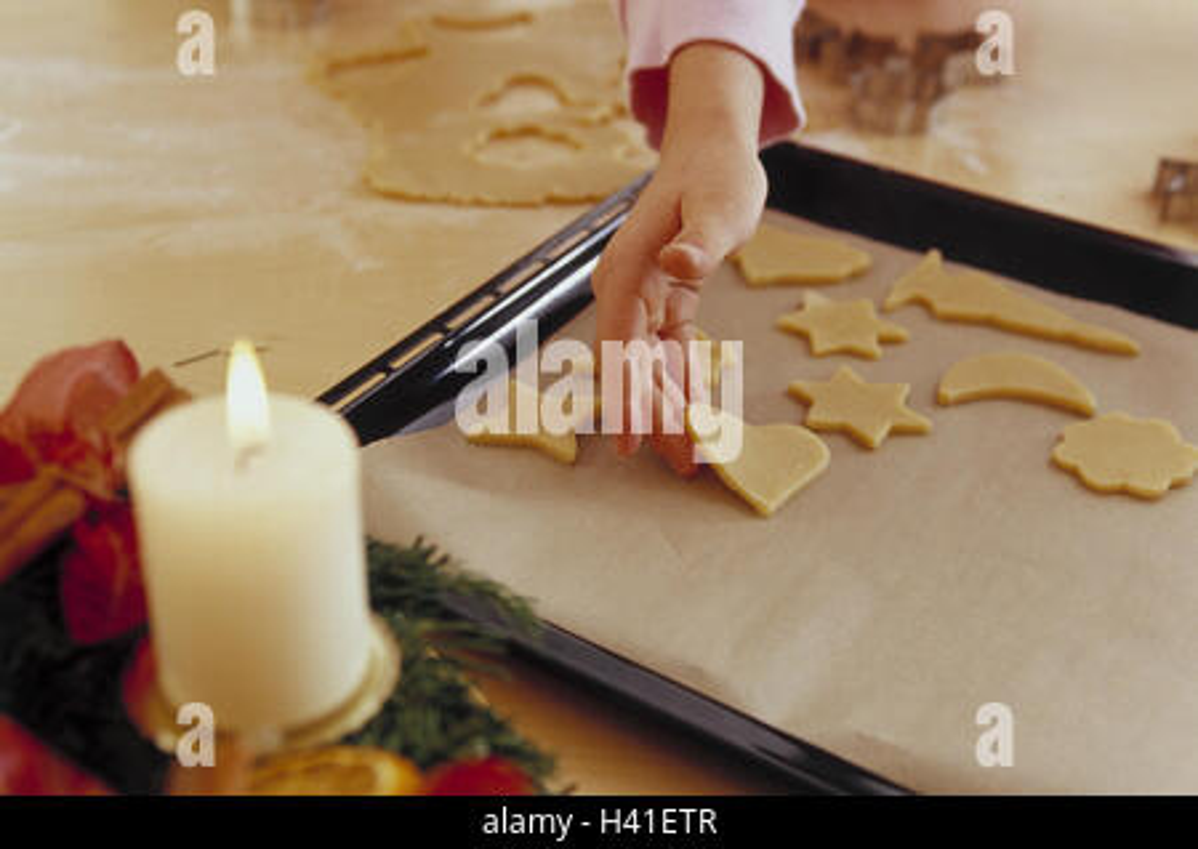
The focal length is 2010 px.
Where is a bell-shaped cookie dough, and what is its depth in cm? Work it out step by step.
Position in the image: (757, 456)
Endpoints: (688, 427), (815, 477)
Size in pixels = sqrt((815 - 688)^2 + (477 - 427)^2) = 136 px
Actual size ≈ 5.2 cm
Distance = focal length * actual size / size in pixels = 2010 * 5.2 / 136 = 76.9 cm
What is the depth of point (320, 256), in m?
0.895
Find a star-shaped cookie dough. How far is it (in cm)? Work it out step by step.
Position in the image: (858, 408)
Endpoints: (786, 389), (930, 424)
Size in pixels = sqrt((930 - 786)^2 + (424 - 389)^2) = 148 px
Actual size ≈ 5.9 cm
Distance = focal length * actual size / size in pixels = 2010 * 5.9 / 148 = 80.1 cm
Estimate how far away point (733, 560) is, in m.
0.722
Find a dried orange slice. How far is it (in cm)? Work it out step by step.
Position in the image: (336, 773)
Endpoints: (251, 778), (419, 773)
Size in pixels = sqrt((419 - 251)^2 + (778 - 773)^2) = 168 px
Actual size ≈ 4.5 cm
Distance = focal length * actual size / size in pixels = 2010 * 4.5 / 168 = 53.8 cm
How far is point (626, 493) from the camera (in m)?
0.752
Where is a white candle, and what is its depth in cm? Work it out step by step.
Position in the image: (254, 554)
Endpoints: (235, 347), (272, 727)
Size in pixels = sqrt((272 - 235)^2 + (727 - 347)^2) = 382 px
Actual size ≈ 9.1 cm
Distance = focal length * actual size / size in pixels = 2010 * 9.1 / 382 = 47.9 cm
